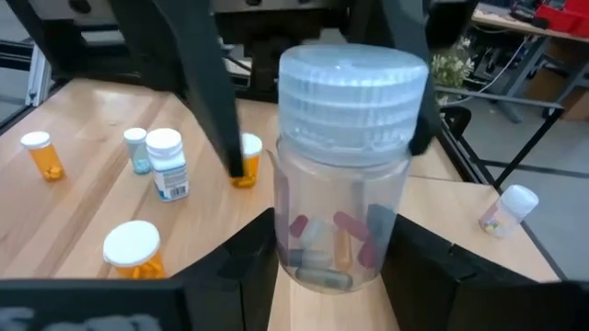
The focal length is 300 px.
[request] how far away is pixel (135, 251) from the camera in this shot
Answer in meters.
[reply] 0.255 m
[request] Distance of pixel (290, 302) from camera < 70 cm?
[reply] Yes
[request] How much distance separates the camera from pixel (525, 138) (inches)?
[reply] 93.3 in
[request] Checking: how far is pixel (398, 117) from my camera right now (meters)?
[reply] 0.061 m
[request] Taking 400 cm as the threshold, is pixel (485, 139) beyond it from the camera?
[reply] No
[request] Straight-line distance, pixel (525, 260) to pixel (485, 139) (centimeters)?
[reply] 228.5 cm
